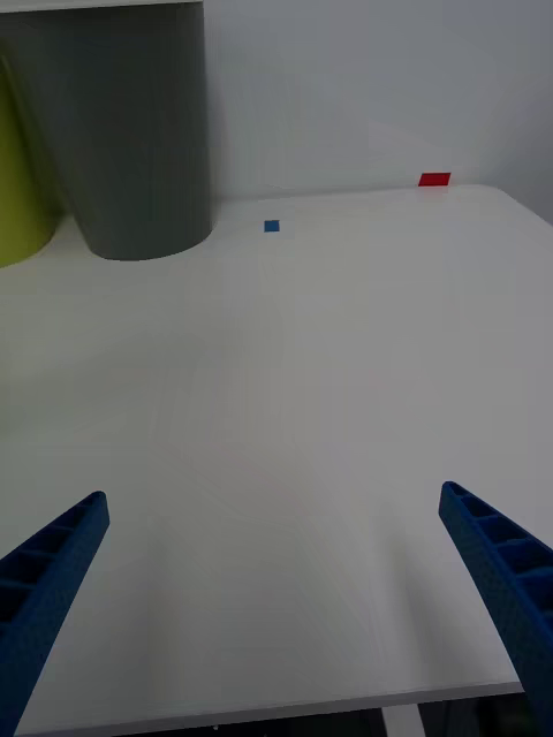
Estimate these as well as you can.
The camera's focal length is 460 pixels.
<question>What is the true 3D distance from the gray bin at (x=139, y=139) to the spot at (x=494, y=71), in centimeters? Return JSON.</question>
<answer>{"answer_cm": 46.7}</answer>
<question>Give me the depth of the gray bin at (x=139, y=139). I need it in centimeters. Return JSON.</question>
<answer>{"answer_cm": 42.8}</answer>
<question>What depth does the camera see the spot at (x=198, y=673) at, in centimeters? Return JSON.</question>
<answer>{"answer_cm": 19.1}</answer>
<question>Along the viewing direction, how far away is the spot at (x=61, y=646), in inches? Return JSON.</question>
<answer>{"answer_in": 7.9}</answer>
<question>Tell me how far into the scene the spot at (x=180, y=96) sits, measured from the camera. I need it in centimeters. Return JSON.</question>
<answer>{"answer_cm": 42.7}</answer>
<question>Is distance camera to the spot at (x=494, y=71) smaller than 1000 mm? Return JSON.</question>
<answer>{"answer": true}</answer>
